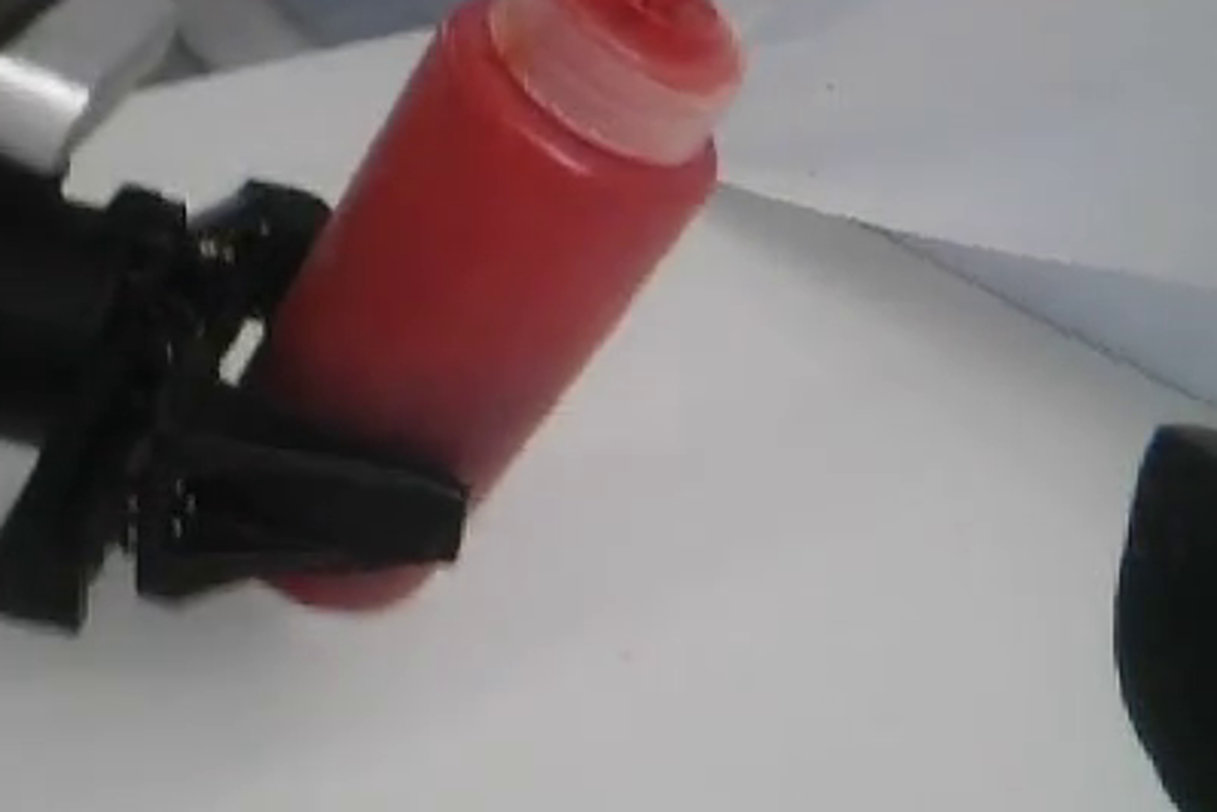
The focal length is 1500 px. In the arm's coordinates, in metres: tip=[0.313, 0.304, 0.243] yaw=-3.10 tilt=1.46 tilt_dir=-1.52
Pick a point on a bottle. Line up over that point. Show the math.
Bottle: pixel (486, 288)
Spot straight below the gripper: below the picture
Error right in the picture ≈ -0.002 m
Error up in the picture ≈ 0.175 m
Picture right, in the arm's axes = (cos(yaw), sin(yaw)) = (cos(-3.10), sin(-3.10)) = (-0.999, -0.042)
Picture up, in the arm's axes = (-sin(yaw), cos(yaw)) = (0.042, -0.999)
Move = error right · picture right + error up · picture up = -0.002 · (-0.999, -0.042) + 0.175 · (0.042, -0.999) = (0.009, -0.175) m
Goal = tip + move = (0.313, 0.304) + (0.009, -0.175) = (0.322, 0.129) m
Length of the move = √(0.009² + (-0.175)²) = 0.175 m
Lined up before moving (within 0.02 m)? 0.175 ≥ 0.02, so no
